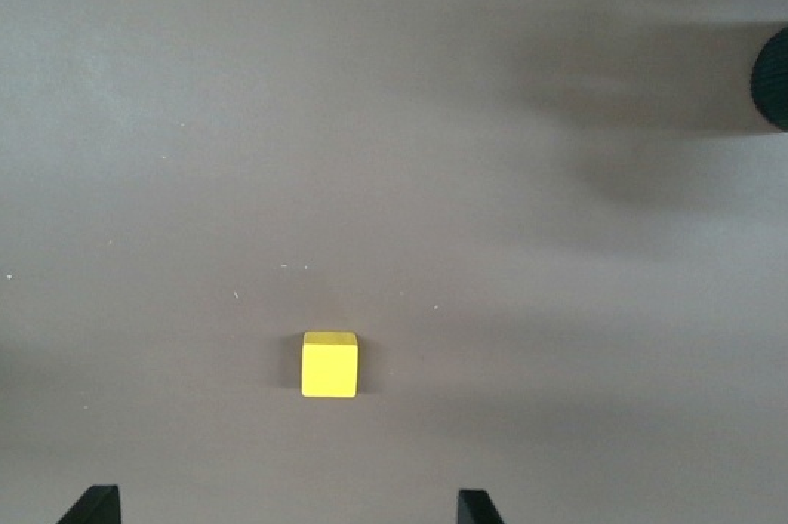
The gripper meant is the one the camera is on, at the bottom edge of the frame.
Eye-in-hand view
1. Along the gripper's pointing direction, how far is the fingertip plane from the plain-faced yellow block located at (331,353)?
34.8 centimetres
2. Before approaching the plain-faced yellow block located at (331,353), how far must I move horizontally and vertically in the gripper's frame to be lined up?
Right: 1.3 centimetres, down: 3.2 centimetres
